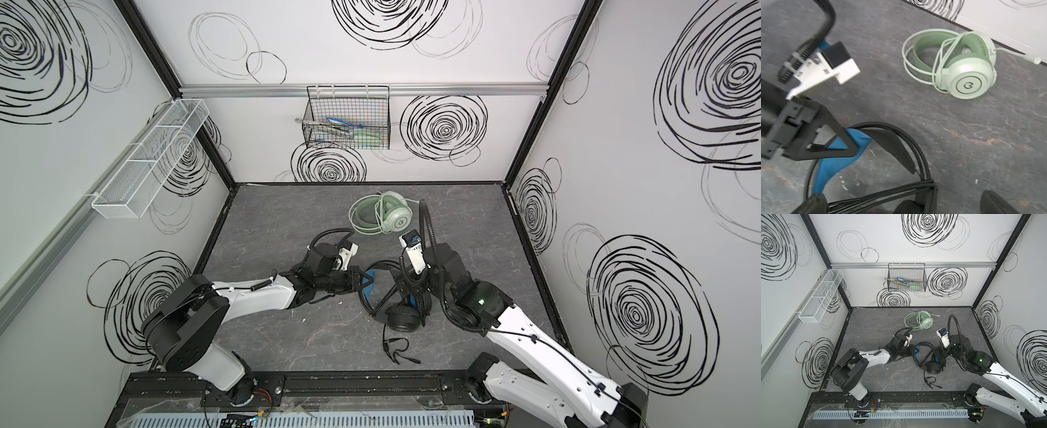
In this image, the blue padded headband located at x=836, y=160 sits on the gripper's left.
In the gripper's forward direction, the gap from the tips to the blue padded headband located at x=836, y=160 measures 11.8 cm.
